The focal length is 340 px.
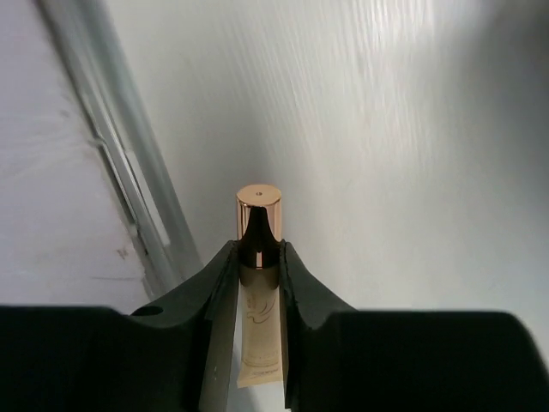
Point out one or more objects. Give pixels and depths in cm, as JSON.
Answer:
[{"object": "gold cap", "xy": [260, 196], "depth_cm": 12.7}]

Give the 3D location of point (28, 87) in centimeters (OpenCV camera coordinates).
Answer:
(-16.0, -8.1, 21.6)

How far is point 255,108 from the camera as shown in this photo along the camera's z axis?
205mm

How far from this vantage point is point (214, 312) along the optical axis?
0.247 feet

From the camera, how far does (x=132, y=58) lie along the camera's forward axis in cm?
20.4

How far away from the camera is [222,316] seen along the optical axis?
0.079 meters

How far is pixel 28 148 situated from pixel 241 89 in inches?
6.15

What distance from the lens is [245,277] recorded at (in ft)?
0.446

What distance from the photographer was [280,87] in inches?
7.84

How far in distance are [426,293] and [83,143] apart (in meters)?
0.257

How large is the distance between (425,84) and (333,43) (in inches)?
2.25

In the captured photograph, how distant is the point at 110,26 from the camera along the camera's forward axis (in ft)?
0.654

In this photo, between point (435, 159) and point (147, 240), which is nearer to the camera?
point (435, 159)

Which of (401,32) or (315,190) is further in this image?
(315,190)

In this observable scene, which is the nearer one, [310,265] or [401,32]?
[401,32]

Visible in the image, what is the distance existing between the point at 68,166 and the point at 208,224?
10.5 centimetres

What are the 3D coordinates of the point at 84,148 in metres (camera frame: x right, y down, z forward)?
(-0.129, -0.042, 0.226)

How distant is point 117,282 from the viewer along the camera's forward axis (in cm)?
25.9
